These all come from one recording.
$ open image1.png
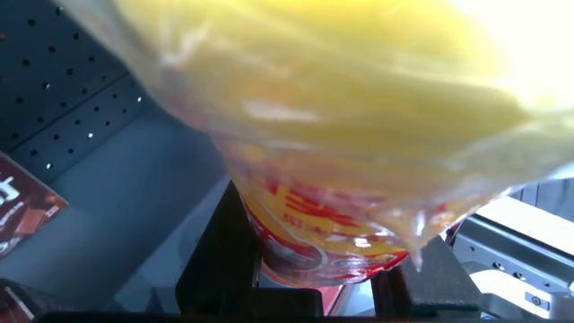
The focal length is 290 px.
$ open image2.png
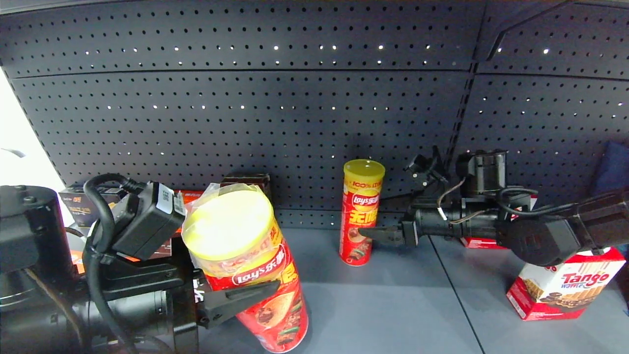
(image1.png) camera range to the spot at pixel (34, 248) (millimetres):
262
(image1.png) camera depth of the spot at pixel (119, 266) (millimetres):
260
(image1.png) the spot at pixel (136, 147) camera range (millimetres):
329
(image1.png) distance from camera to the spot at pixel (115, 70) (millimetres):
307
